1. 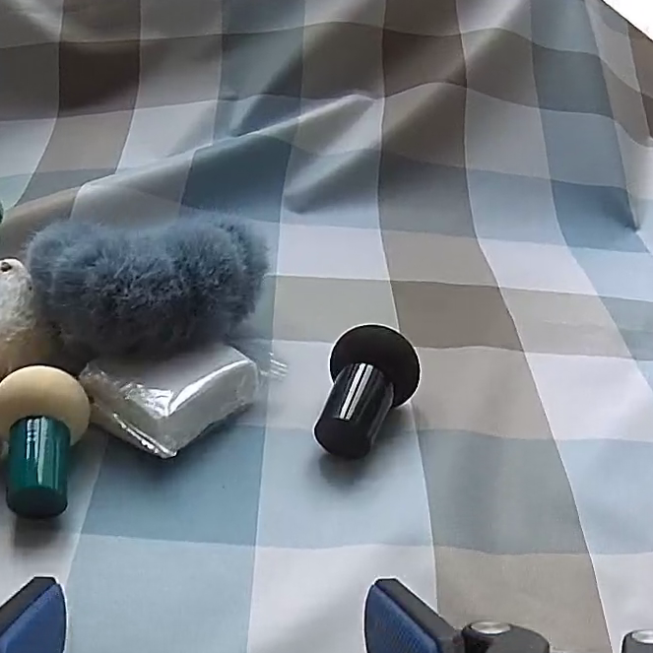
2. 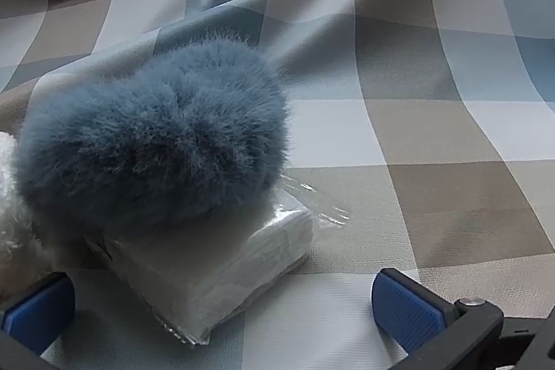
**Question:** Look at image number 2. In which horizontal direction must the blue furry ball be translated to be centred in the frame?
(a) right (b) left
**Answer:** a

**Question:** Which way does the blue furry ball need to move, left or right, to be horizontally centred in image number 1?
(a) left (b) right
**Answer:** b

